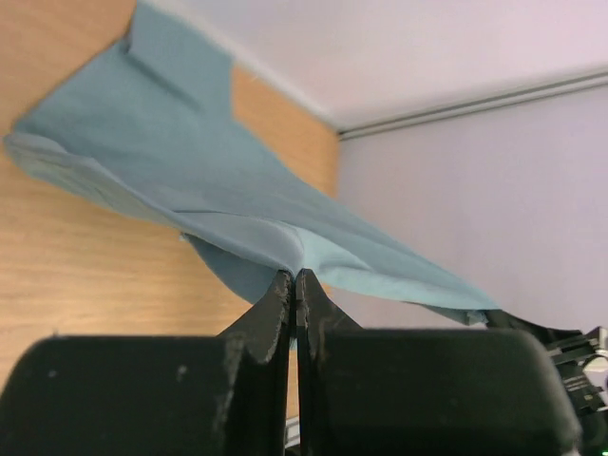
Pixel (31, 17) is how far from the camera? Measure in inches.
That's 17.8 in.
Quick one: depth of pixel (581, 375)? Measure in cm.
44.0 cm or so.
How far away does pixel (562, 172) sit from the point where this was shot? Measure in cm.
About 73.8 cm.
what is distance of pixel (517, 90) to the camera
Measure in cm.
About 79.7 cm from the camera.
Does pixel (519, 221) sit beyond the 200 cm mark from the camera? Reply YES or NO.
NO
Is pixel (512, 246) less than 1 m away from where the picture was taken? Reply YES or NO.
YES
